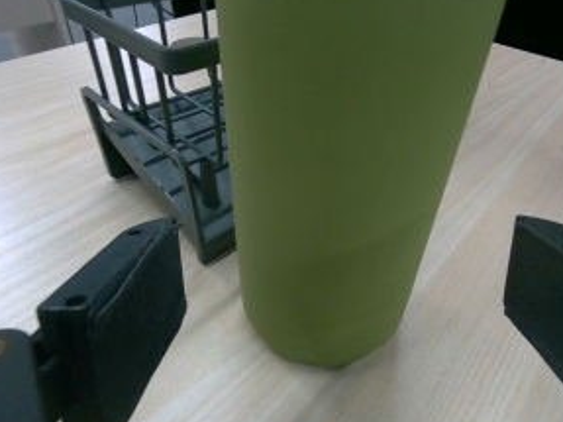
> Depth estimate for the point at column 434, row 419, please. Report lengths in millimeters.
about 155 mm
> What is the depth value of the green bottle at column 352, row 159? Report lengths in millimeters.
about 108 mm
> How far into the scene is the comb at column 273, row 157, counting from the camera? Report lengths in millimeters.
not in frame
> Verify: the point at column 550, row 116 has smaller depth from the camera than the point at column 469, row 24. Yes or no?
no
